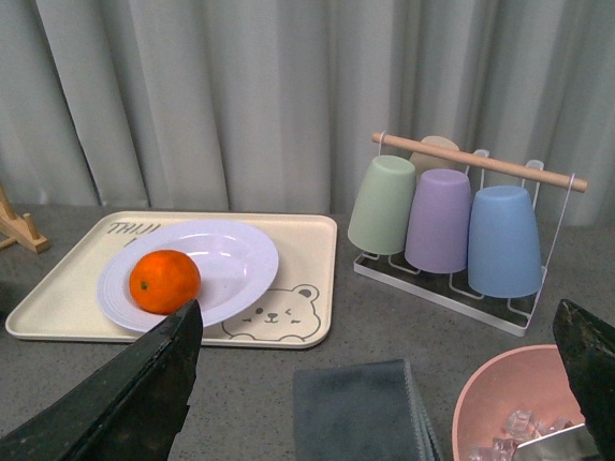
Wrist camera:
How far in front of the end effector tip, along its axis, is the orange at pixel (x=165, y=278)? 29.8 cm more.
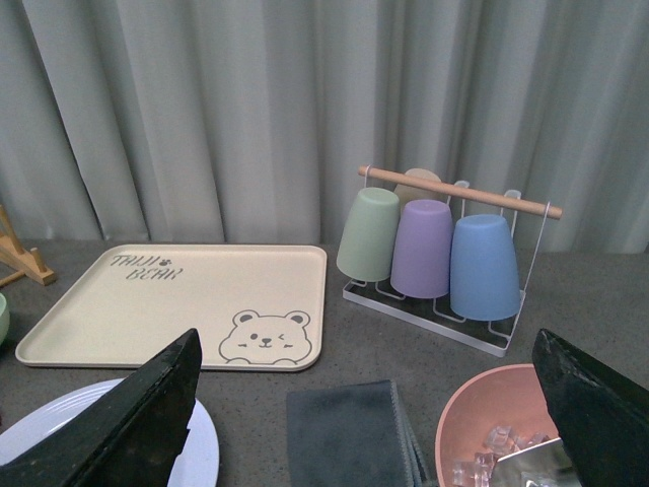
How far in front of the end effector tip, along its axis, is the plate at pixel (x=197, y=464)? 13.4 cm more.
